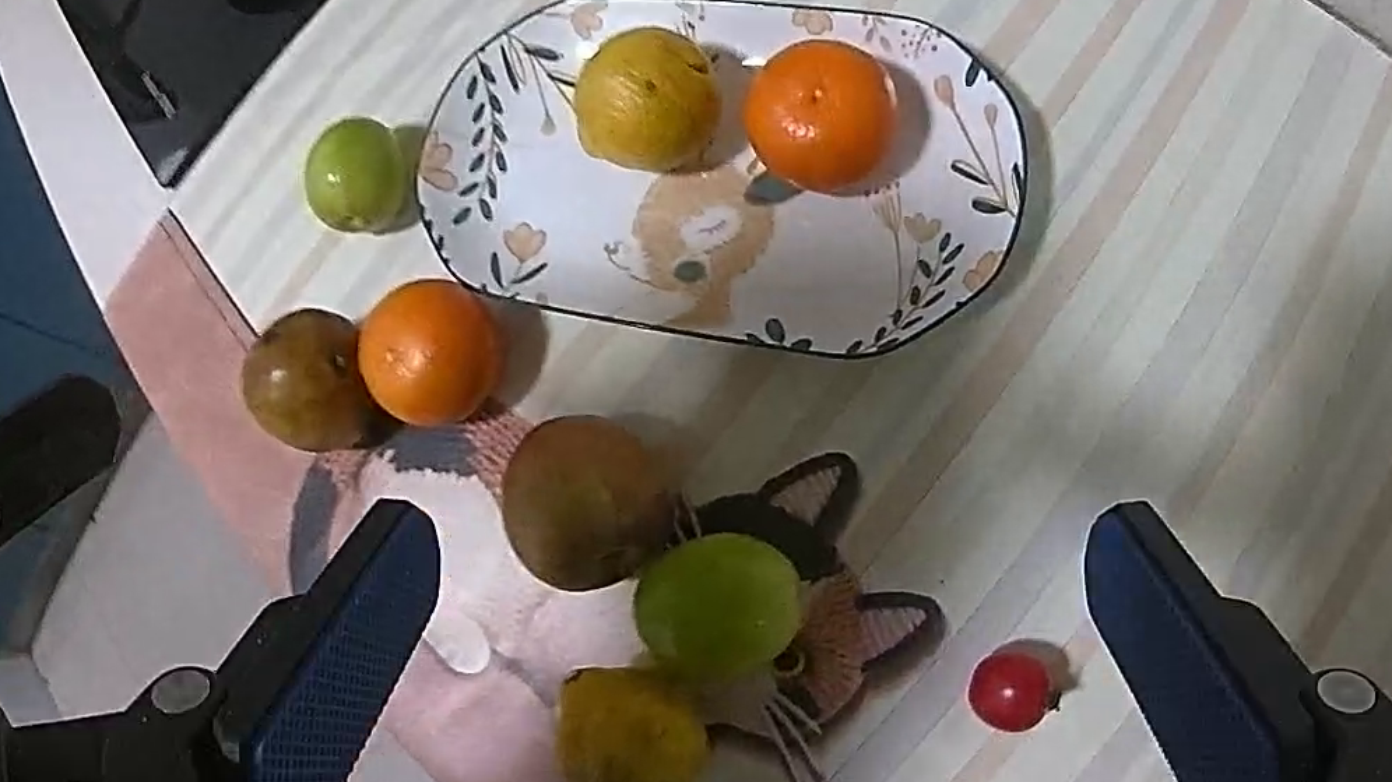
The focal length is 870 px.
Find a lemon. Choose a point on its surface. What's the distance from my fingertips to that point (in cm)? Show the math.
Where the fingertips would meet: pixel (766, 511), depth ≈ 12.9 cm
Lemon: pixel (643, 101), depth ≈ 33.7 cm
Forward = object depth - fingertip depth = 33.7 - 12.9 = 20.8 cm
Right of the fingertips ≈ -4.7 cm
Down from the fingertips ≈ -10.5 cm
Straight-line distance = √(forward² + right² + down²) = √(20.8² + (-4.7)² + (-10.5)²) = 23.8 cm
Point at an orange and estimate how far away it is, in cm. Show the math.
Position in the image: (822, 101)
Edges: (748, 96), (893, 133)
Apparent size = √((893 - 748)² + (133 - 96)²) = 150 px
True size ≈ 5.9 cm
Depth = focal length × true size / apparent size = 870 × 5.9 / 150 = 34.2 cm
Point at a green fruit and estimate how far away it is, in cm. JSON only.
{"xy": [713, 605], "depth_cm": 28.1}
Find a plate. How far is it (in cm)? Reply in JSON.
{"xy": [706, 252], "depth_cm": 36.9}
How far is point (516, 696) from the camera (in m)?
0.326
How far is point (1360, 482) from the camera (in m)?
0.290
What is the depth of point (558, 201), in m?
0.391
